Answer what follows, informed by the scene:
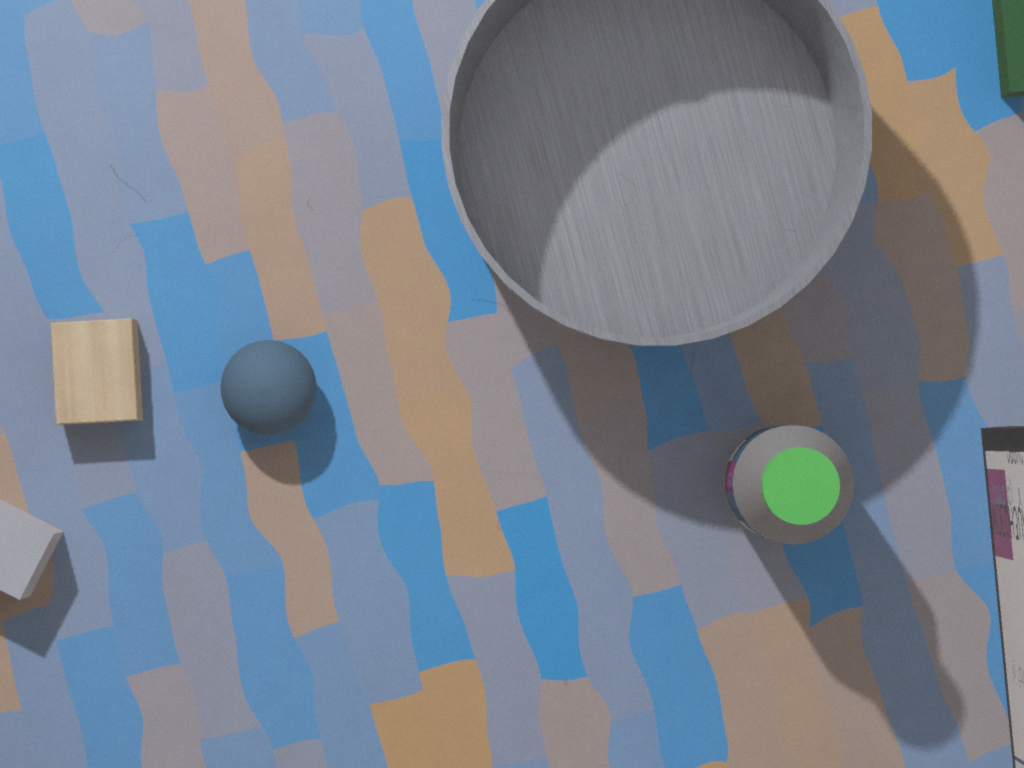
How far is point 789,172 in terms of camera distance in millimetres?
1427

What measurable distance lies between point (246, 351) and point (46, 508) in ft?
0.369

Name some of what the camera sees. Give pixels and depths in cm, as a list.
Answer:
- bottle [788,483]: 131.9 cm
- block [96,371]: 140.7 cm

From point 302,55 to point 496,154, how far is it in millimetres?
92

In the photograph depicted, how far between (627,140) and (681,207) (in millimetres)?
36

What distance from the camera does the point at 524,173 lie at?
142.7 centimetres

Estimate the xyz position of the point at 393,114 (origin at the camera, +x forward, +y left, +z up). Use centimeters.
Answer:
(143.1, 5.0, 11.4)

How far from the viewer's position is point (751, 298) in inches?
56.14

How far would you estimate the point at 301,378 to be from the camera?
4.581 ft

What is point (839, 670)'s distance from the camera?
1.428m

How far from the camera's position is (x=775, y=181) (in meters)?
1.427

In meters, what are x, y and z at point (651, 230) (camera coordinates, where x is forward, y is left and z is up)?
(1.426, -0.059, 0.065)

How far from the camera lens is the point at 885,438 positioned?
1429 millimetres

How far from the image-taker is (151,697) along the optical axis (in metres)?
1.427

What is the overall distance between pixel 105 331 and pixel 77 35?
128 millimetres
